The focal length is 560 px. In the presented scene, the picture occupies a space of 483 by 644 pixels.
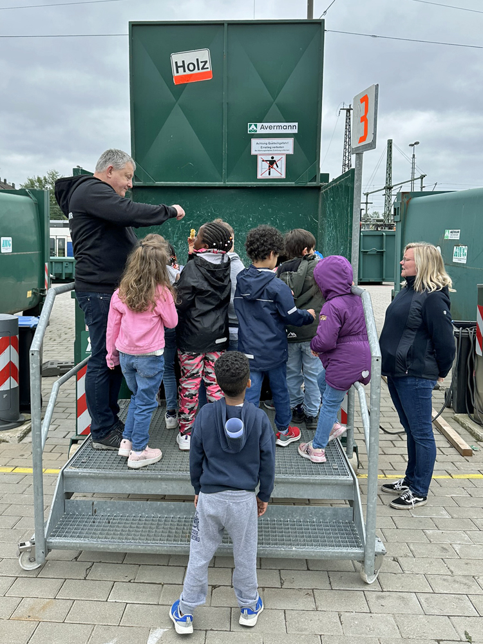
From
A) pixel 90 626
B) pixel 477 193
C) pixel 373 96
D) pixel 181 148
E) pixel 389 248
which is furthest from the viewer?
pixel 389 248

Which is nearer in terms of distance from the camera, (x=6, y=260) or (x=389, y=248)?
(x=6, y=260)

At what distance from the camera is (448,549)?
3.37 meters

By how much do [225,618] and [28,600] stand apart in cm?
100

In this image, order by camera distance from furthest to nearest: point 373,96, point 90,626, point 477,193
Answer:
point 477,193 → point 373,96 → point 90,626

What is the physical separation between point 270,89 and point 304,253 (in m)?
1.99

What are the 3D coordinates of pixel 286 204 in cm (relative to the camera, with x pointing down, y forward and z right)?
(-111, 529, 43)

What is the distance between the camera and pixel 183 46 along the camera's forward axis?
5.08 m

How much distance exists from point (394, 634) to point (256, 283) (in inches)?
78.0

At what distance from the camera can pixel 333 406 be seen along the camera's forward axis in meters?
3.55

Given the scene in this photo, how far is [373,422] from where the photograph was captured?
2.93 metres

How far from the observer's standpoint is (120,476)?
10.7 feet

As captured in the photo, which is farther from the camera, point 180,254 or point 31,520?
point 180,254

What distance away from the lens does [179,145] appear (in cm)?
522

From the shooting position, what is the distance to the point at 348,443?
407cm

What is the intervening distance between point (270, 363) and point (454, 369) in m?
3.00

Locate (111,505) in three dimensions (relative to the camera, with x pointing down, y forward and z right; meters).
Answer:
(1.07, 3.26, -0.76)

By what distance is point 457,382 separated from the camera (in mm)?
5812

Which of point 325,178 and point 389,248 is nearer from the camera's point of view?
point 325,178

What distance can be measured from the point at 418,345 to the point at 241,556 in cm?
183

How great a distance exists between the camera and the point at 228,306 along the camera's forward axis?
3707 mm

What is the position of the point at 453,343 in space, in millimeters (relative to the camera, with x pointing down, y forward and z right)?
(138, 3582, 1357)

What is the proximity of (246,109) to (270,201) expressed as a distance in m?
0.85
